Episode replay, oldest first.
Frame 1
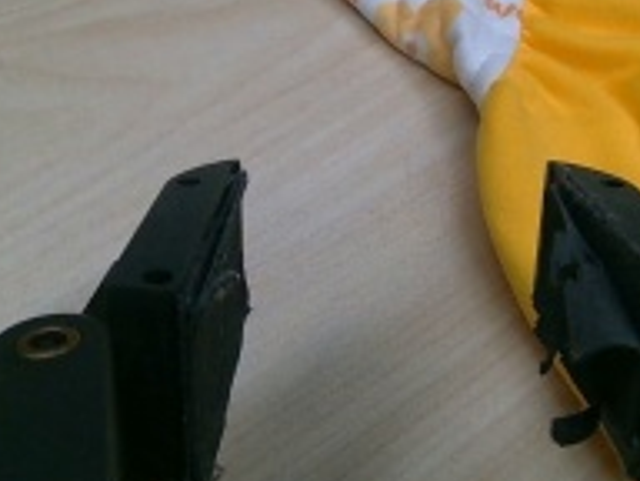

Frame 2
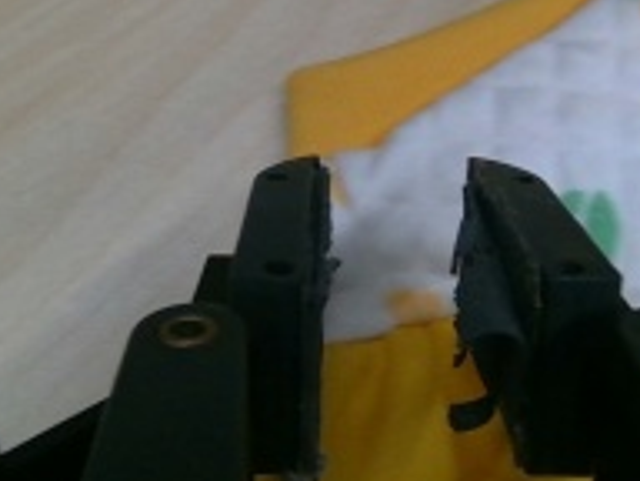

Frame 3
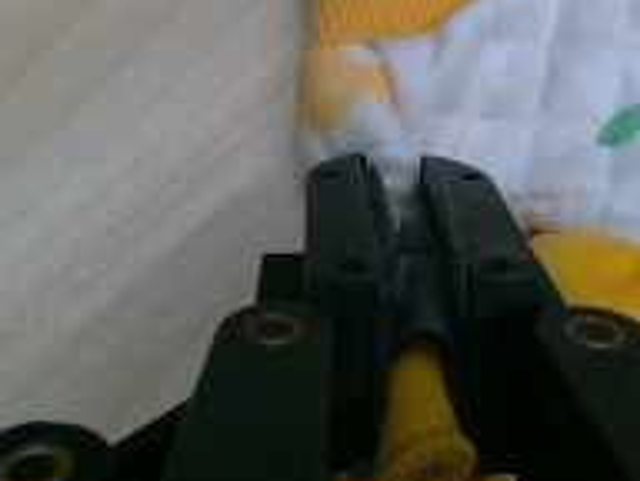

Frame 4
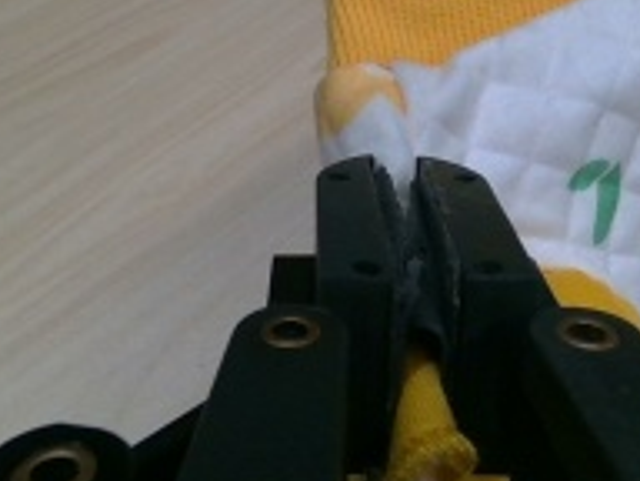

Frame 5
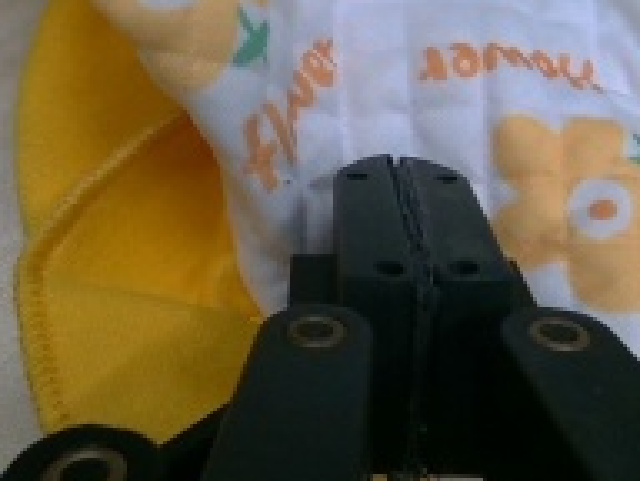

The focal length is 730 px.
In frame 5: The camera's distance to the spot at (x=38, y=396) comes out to 97 mm.
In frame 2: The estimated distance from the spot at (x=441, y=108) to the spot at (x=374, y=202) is 25 mm.
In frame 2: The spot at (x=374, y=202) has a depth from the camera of 133 mm.
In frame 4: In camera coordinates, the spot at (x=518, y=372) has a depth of 75 mm.
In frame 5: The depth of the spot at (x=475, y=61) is 97 mm.
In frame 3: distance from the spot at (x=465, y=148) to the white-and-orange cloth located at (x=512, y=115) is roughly 10 mm
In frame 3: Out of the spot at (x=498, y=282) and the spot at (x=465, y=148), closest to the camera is the spot at (x=498, y=282).
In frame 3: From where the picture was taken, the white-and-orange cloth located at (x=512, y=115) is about 107 mm away.
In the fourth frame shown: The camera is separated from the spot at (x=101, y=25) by 303 mm.
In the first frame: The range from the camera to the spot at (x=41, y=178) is 145 mm.
